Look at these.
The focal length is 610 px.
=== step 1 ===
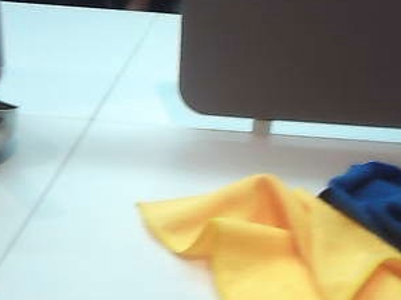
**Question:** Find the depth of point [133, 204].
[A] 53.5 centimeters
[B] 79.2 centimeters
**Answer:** [A]

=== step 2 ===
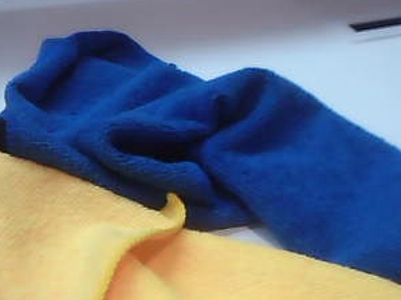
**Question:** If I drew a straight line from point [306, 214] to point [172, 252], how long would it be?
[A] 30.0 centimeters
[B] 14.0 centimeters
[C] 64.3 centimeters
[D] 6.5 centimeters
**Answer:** [D]

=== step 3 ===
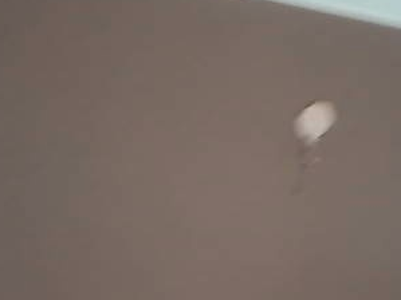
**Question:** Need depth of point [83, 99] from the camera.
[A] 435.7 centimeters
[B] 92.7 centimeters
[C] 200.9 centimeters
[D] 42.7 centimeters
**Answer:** [D]

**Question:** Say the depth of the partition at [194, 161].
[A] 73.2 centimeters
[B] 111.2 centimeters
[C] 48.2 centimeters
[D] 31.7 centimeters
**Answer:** [C]

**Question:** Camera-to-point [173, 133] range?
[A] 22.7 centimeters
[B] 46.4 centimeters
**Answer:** [B]

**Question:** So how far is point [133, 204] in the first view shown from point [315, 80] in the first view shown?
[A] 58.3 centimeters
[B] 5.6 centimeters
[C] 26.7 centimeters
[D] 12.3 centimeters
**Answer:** [C]

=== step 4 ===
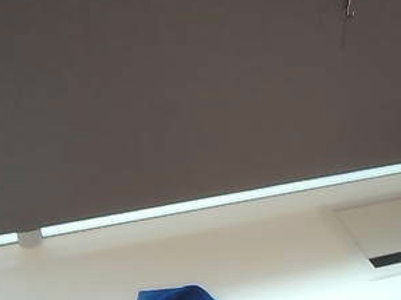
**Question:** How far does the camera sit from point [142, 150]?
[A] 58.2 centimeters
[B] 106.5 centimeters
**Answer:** [A]

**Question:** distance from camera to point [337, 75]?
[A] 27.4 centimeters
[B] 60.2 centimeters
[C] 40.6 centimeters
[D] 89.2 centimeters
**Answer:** [B]

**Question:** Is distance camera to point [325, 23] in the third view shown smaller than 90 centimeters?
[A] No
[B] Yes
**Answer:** [B]

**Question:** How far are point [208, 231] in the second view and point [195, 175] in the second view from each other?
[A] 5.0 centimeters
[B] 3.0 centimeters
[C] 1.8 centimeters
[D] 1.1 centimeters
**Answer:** [B]

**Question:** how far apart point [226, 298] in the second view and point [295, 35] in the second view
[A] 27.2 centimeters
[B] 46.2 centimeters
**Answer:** [A]

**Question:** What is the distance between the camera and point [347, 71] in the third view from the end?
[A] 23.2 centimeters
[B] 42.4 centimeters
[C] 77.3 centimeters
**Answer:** [B]

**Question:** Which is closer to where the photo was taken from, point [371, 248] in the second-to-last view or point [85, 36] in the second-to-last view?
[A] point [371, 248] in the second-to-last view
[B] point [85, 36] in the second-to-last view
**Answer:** [B]

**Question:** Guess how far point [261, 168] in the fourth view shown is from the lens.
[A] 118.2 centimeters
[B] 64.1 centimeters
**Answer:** [B]

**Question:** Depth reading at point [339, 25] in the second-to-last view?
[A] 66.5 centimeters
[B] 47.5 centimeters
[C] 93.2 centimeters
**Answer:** [B]

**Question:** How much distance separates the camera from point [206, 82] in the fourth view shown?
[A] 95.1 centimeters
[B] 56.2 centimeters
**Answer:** [B]

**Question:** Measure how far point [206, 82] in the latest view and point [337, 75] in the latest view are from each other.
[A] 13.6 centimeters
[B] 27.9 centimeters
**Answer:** [A]

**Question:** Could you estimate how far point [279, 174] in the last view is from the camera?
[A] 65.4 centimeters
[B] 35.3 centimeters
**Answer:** [A]

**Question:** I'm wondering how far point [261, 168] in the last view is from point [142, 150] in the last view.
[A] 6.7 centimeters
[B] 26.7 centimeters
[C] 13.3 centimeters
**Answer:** [C]

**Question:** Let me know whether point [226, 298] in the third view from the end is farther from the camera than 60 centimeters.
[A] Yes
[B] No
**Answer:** [B]

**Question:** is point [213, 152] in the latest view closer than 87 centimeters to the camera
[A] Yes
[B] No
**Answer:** [A]

